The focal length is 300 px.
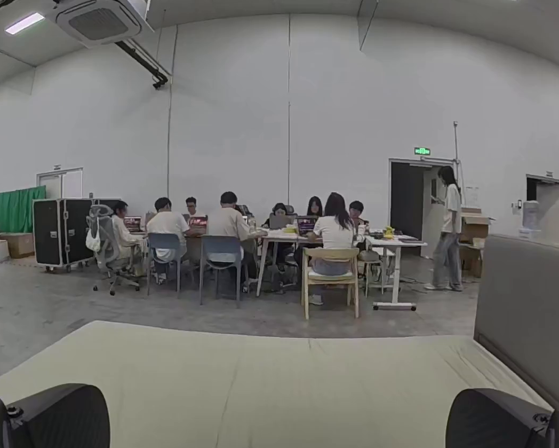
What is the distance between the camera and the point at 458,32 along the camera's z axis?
18.544 ft

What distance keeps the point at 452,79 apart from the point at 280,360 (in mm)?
7248

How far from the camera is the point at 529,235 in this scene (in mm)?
3713

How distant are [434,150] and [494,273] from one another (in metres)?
5.65

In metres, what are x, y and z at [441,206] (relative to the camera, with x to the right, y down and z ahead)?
(3.662, -0.441, 6.258)

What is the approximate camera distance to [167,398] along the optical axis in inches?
32.42

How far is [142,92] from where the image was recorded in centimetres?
620.5

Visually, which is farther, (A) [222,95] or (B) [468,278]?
(A) [222,95]

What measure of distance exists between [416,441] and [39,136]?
9.56 meters

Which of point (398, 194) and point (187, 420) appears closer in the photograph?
point (187, 420)

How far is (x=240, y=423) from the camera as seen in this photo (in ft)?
2.40

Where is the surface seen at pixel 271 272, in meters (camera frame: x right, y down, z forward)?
(-0.119, 0.739, 4.576)

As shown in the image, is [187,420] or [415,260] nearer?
[187,420]

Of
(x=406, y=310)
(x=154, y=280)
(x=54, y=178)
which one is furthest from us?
(x=54, y=178)

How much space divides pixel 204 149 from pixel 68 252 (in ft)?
11.12

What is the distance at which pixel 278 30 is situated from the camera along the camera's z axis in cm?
596.3

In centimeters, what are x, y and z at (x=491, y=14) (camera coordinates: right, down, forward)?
(459.0, -468.7, 454.5)

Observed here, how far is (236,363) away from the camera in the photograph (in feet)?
3.58

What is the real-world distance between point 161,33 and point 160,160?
3.24 meters

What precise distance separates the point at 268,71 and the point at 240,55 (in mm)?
757

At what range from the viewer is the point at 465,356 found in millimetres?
1044

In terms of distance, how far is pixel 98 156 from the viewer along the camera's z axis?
634.8 cm

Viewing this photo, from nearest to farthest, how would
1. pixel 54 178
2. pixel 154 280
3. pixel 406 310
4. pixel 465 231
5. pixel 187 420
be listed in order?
pixel 187 420 → pixel 406 310 → pixel 154 280 → pixel 465 231 → pixel 54 178
